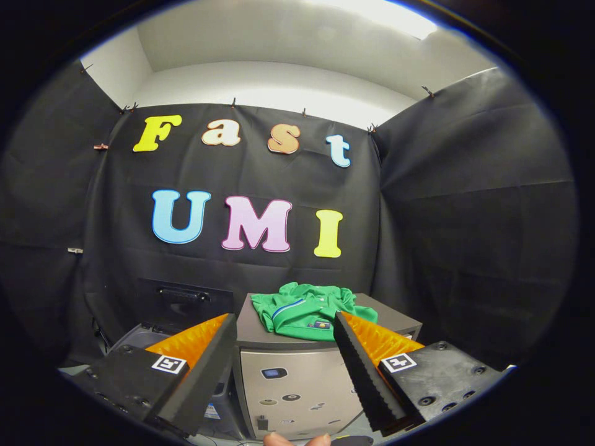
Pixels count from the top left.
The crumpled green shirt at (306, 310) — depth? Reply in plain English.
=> About 35.3 centimeters from the camera.
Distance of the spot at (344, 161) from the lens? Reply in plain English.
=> I'd say 120.0 centimeters.
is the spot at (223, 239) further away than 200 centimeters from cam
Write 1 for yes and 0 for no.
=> 0
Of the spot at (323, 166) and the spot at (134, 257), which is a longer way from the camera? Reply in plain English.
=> The spot at (323, 166) is deeper.
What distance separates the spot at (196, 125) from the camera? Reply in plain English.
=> About 100.6 centimeters from the camera.
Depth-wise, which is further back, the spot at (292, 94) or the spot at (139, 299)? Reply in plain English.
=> The spot at (292, 94).
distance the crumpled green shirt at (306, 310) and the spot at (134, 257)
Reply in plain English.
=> Roughly 94.2 centimeters in a straight line.
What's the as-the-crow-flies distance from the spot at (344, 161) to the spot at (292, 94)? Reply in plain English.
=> About 74.9 centimeters, straight-line.
